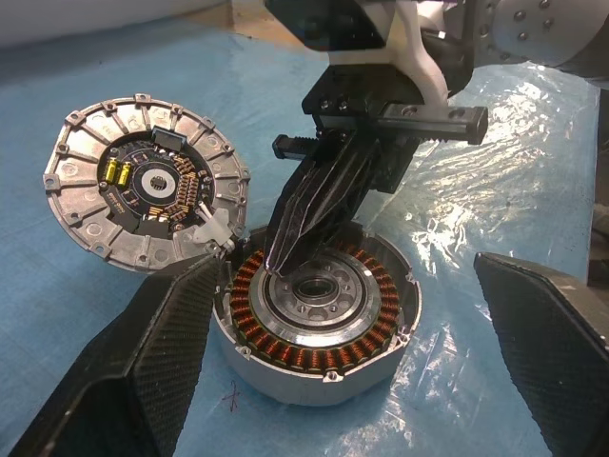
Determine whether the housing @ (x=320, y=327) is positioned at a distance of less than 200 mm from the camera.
Yes.
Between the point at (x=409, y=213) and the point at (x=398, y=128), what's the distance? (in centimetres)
11 cm.
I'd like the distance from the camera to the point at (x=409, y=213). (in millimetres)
260 mm.
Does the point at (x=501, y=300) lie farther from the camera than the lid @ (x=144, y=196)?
No.
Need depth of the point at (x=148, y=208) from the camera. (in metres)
0.15 m.
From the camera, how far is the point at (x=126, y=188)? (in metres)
0.15 m.
